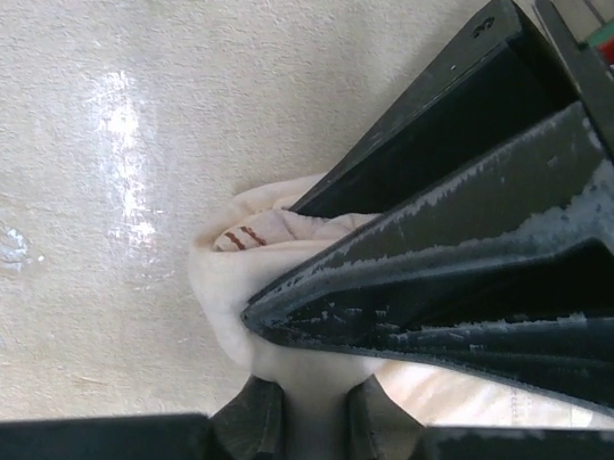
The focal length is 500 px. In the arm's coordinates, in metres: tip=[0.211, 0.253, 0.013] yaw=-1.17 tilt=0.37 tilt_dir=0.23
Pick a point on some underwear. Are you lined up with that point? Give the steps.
Underwear: pixel (229, 271)
Spot straight below the gripper: (318, 364)
Offset right in the picture: about -0.022 m
Offset up in the picture: about 0.040 m
Picture right, in the arm's axes = (cos(yaw), sin(yaw)) = (cos(-1.17), sin(-1.17)) = (0.390, -0.921)
Picture up, in the arm's axes = (-sin(yaw), cos(yaw)) = (0.921, 0.390)
Move = offset right * picture right + offset up * picture up = -0.022 * (0.390, -0.921) + 0.040 * (0.921, 0.390) = (0.028, 0.036) m
Target = tip + move = (0.211, 0.253) + (0.028, 0.036) = (0.239, 0.289) m
Distance to move = sqrt(0.028^2 + 0.036^2) = 0.046 m
Lined up (within 0.02 m)? 0.046 >= 0.02, so no
